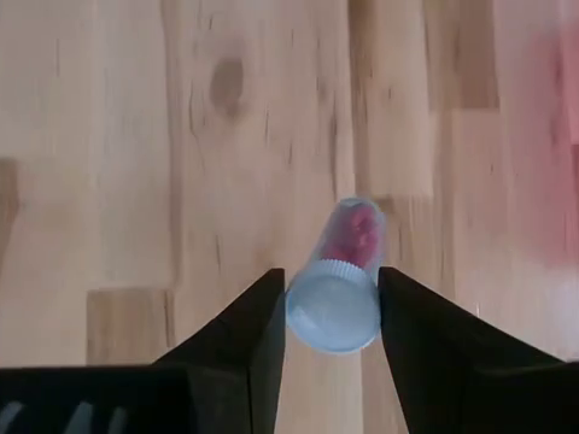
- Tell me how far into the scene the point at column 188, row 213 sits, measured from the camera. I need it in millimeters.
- Approximately 192 mm.
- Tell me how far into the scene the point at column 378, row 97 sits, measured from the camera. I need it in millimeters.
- Approximately 209 mm.
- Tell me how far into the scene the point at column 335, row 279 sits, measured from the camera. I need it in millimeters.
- Approximately 101 mm.
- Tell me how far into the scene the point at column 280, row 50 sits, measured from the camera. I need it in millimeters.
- Approximately 205 mm.
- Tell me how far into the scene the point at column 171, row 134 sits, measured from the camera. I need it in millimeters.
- Approximately 195 mm.
